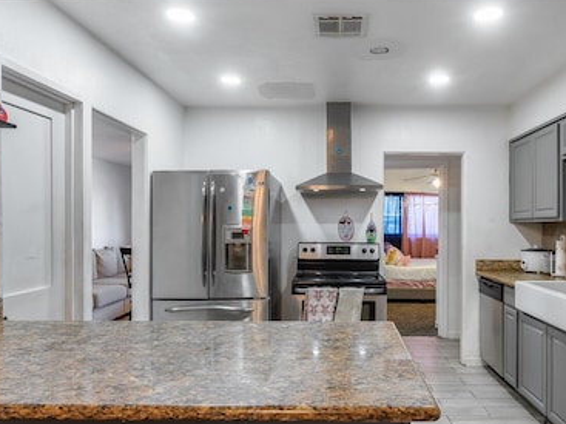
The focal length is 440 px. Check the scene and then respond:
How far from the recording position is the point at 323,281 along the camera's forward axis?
13.2 feet

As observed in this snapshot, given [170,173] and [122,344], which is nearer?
[122,344]

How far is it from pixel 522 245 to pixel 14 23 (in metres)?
4.12

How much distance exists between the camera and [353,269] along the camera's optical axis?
420cm

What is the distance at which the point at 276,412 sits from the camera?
0.99 m

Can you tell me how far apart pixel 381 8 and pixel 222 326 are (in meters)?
1.84

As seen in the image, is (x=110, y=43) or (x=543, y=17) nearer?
(x=543, y=17)

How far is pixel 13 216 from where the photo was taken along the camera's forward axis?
95.6 inches

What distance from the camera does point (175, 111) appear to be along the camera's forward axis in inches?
175

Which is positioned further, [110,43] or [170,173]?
[170,173]

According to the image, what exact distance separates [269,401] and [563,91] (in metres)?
3.27

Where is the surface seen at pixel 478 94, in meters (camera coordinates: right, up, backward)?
(1.78, 1.06, -3.84)

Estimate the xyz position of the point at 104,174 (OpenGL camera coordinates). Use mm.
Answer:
(-2637, 538, -7265)

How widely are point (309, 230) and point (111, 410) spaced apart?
3492mm

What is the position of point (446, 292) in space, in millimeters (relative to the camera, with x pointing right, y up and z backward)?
(1925, -943, -4927)

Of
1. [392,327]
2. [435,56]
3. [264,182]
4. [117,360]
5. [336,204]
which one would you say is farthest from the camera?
[336,204]

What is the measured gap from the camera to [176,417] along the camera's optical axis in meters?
1.03

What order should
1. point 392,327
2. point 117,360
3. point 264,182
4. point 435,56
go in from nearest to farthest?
point 117,360 < point 392,327 < point 435,56 < point 264,182

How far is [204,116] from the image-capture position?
4667mm

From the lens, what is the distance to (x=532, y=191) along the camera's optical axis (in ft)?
11.5

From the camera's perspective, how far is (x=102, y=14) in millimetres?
2719

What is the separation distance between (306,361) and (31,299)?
71.0 inches

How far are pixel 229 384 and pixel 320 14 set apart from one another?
208cm
